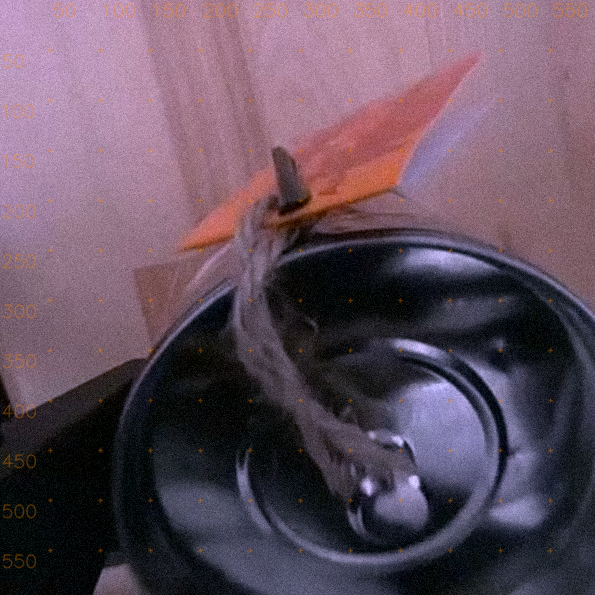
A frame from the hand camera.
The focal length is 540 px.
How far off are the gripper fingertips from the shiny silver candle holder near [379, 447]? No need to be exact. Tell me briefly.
39 mm from the fingertips.
